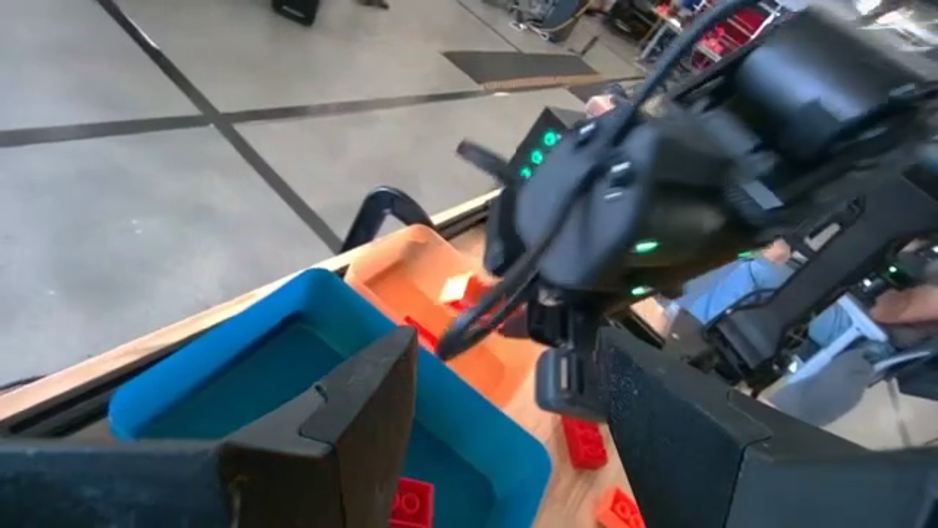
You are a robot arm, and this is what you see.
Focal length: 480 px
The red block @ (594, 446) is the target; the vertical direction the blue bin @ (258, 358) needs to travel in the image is down.
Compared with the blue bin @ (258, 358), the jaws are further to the right in the image.
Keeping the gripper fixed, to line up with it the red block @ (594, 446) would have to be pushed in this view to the left.
